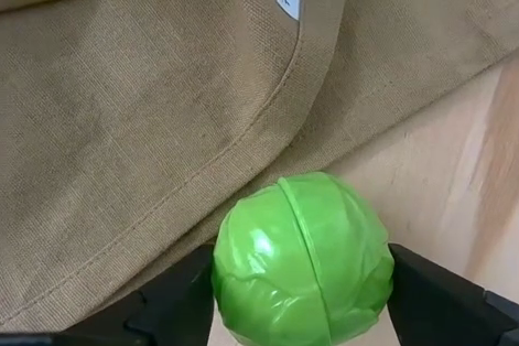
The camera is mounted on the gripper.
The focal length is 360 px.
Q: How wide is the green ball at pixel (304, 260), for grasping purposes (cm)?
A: roughly 4.9 centimeters
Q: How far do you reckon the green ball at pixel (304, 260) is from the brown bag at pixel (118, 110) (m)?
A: roughly 0.073 meters
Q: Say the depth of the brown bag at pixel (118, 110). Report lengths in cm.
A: roughly 10.9 centimeters
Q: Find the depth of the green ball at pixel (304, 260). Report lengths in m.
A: roughly 0.086 meters
